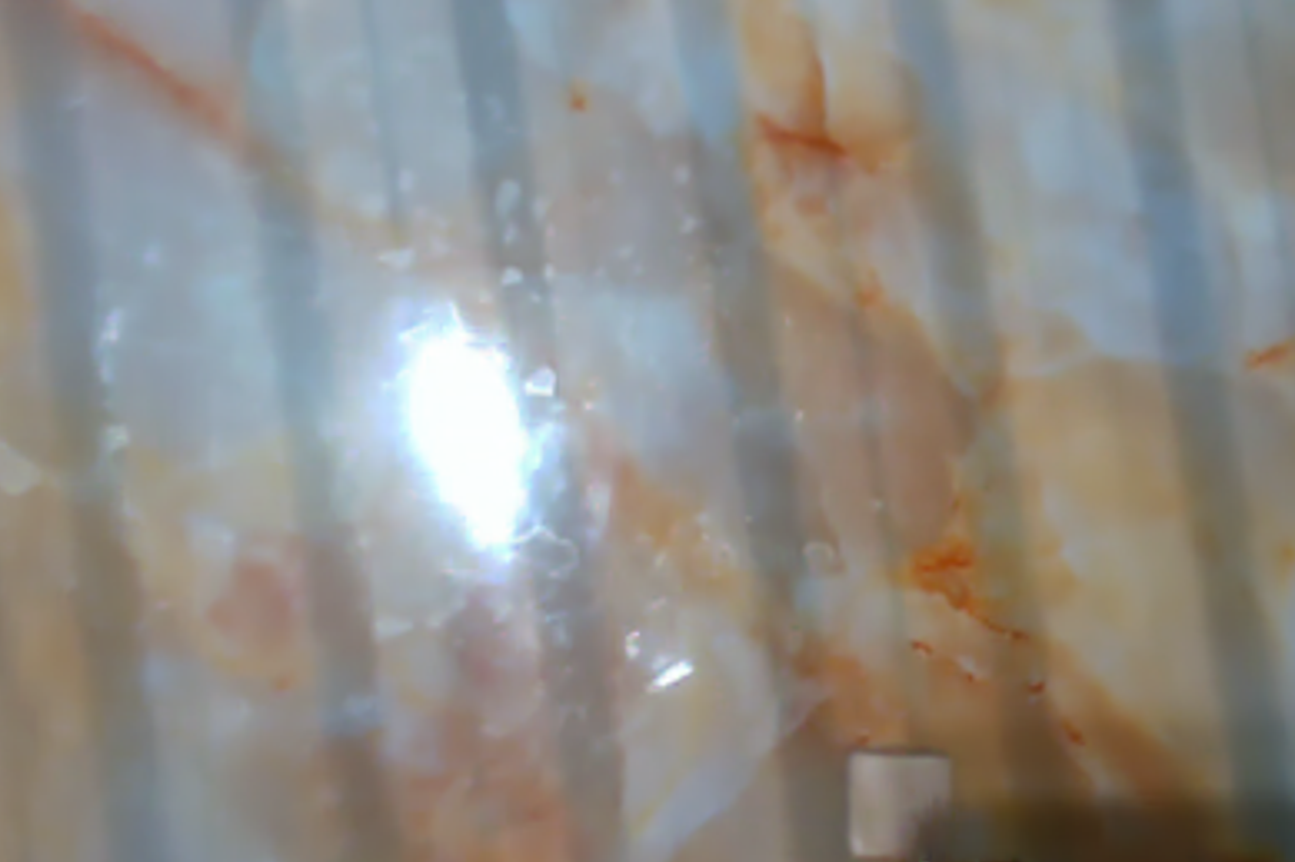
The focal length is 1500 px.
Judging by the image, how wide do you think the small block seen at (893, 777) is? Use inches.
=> 0.8 inches.
